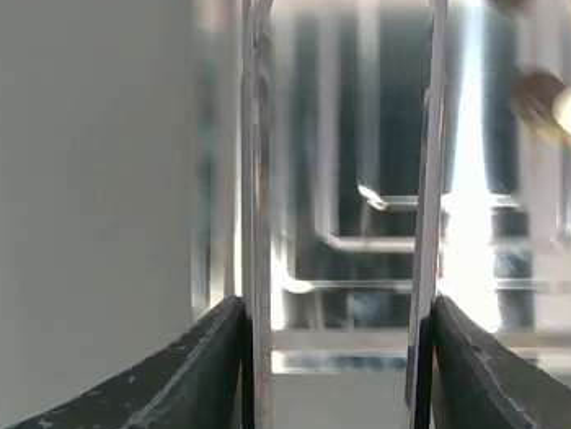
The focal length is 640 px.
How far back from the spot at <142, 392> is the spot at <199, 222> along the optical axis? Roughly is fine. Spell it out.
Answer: twenty-five centimetres
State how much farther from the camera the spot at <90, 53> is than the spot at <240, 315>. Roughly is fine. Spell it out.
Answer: twenty-two centimetres
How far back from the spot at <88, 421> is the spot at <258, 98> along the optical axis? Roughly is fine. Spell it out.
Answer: twenty-six centimetres
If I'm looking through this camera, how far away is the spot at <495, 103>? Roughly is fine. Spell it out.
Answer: thirty-three centimetres
